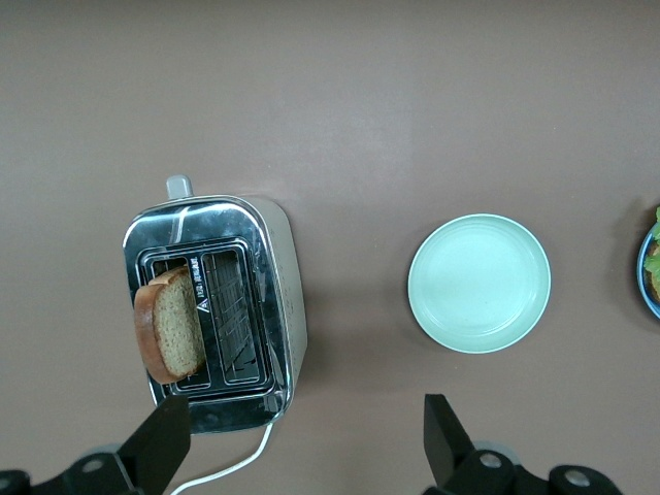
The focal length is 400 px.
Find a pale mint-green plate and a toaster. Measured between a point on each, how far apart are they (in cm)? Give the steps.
Pale mint-green plate: at (480, 270), depth: about 56.9 cm
Toaster: at (232, 241), depth: about 39.4 cm
Gap across the image: about 31.1 cm
Depth gap = 56.9 - 39.4 = 17.5 cm
Total distance = sqrt(gap across the image^2 + depth gap^2) = sqrt(31.1^2 + 17.5^2) = 35.7 cm
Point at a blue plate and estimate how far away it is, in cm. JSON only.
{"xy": [642, 253], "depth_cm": 55.0}
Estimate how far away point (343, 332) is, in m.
0.591
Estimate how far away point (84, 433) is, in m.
0.622
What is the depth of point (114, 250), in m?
0.585
